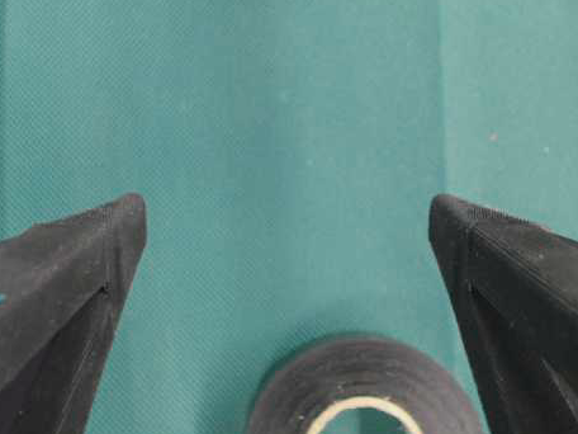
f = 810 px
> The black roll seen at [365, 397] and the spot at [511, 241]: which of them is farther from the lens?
The black roll seen at [365, 397].
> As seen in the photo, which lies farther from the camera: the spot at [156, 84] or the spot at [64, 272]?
The spot at [156, 84].
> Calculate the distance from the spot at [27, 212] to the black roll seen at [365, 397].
Approx. 11.6cm.
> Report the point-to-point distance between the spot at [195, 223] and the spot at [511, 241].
Approx. 13.6cm.
